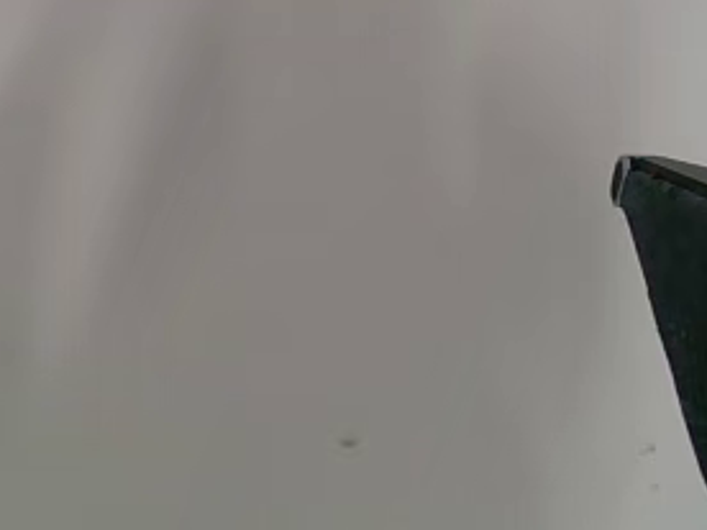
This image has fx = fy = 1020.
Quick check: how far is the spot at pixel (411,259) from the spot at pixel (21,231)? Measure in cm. 5.9 cm
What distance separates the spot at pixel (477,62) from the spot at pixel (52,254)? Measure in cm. 7.7 cm
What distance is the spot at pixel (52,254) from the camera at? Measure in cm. 14.9 cm
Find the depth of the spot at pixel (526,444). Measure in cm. 14.2 cm
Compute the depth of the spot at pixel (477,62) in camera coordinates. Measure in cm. 17.2 cm
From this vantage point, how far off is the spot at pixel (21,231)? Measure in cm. 15.0 cm
